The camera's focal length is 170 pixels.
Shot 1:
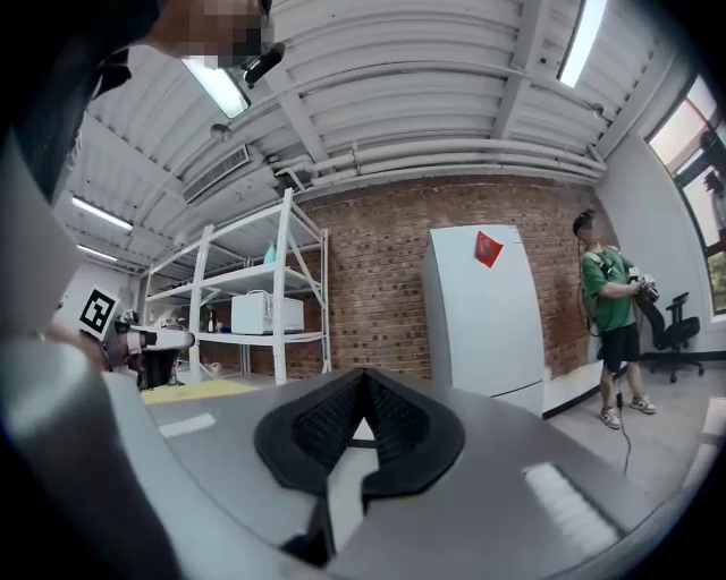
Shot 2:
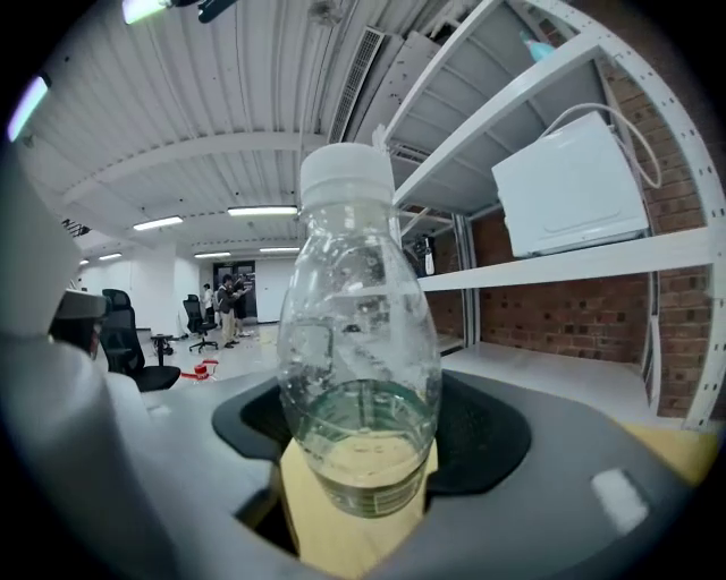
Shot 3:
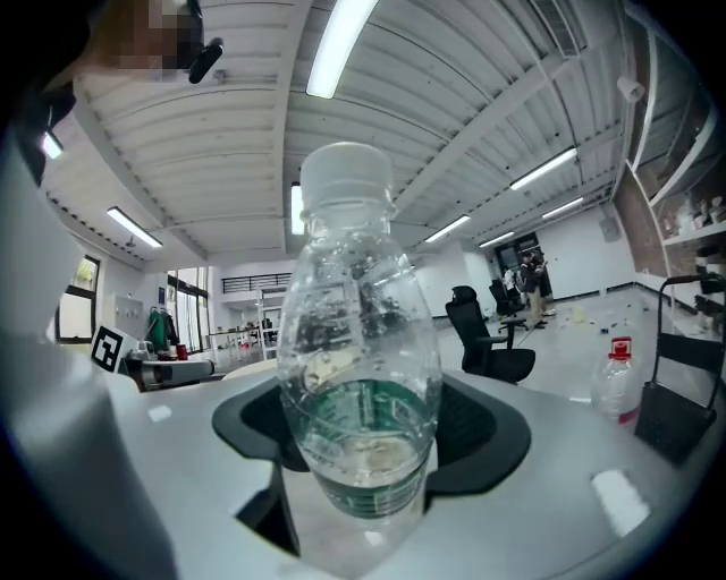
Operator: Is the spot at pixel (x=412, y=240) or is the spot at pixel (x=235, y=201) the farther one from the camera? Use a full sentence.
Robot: Of the spot at pixel (x=412, y=240) and the spot at pixel (x=235, y=201), the more distant from the viewpoint is the spot at pixel (x=412, y=240).
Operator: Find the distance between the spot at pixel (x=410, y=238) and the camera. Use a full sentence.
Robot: The camera is separated from the spot at pixel (x=410, y=238) by 14.8 feet.
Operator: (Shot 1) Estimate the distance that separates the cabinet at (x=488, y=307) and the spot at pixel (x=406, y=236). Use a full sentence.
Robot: The cabinet at (x=488, y=307) and the spot at pixel (x=406, y=236) sit about 3.3 feet from each other.
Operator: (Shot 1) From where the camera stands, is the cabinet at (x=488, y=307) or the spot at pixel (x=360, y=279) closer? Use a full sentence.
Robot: The nearer to the camera, of the cabinet at (x=488, y=307) and the spot at pixel (x=360, y=279), is the cabinet at (x=488, y=307).
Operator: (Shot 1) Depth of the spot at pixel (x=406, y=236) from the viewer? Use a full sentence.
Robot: From where the picture was taken, the spot at pixel (x=406, y=236) is about 4.9 feet away.
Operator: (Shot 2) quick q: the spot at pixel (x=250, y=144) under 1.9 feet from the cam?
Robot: No
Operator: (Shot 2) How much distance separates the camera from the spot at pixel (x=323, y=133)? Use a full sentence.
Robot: The range from the camera to the spot at pixel (x=323, y=133) is 5.1 feet.
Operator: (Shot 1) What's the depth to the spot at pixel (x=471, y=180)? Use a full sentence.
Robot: The spot at pixel (x=471, y=180) appears at a camera distance of 4.9 feet.
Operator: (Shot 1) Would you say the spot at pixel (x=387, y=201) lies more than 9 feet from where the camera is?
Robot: No
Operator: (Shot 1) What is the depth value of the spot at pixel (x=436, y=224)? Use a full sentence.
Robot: The estimated depth of the spot at pixel (x=436, y=224) from the camera is 4.8 feet.
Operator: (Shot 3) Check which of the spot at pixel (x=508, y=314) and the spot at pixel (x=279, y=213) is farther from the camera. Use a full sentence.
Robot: Of the spot at pixel (x=508, y=314) and the spot at pixel (x=279, y=213), the one sitting further away is the spot at pixel (x=508, y=314).
